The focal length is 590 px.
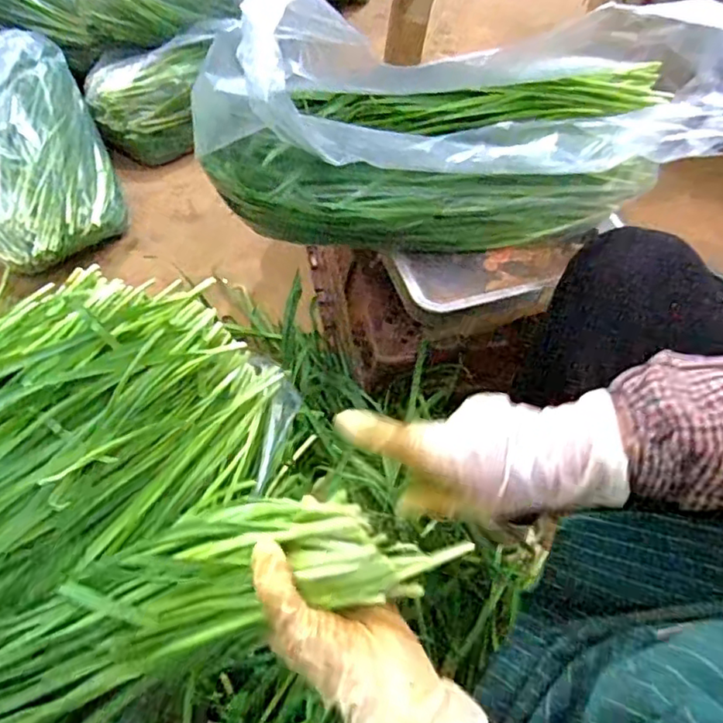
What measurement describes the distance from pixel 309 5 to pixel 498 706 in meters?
0.494

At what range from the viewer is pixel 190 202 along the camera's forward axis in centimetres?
104.3

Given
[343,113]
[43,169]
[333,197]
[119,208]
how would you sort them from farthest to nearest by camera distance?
1. [119,208]
2. [43,169]
3. [343,113]
4. [333,197]

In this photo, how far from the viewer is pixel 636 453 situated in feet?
1.228

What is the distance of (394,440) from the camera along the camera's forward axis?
15.98 inches

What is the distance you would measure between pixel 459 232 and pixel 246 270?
423 millimetres

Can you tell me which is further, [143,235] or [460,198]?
[143,235]

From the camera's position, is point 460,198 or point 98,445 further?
point 460,198

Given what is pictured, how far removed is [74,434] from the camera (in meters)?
0.560

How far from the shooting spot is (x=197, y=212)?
102.4cm

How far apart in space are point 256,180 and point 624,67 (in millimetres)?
441

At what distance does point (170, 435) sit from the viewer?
0.593m

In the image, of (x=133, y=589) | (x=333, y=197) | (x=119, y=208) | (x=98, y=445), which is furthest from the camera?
(x=119, y=208)

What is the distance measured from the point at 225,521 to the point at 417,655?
143 mm

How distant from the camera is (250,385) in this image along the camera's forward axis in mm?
660

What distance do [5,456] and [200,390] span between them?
0.616 feet

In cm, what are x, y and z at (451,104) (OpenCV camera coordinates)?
(10.3, -29.9, 65.8)

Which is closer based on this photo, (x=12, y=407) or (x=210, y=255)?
(x=12, y=407)

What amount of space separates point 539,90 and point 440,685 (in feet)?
1.886

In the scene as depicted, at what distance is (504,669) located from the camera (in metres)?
0.448

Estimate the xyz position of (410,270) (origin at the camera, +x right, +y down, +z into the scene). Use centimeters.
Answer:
(5.6, -11.0, 69.2)

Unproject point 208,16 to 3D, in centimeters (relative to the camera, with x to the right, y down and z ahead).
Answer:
(-29.6, -66.4, 104.8)

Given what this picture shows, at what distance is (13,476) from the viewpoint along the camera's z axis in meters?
0.541
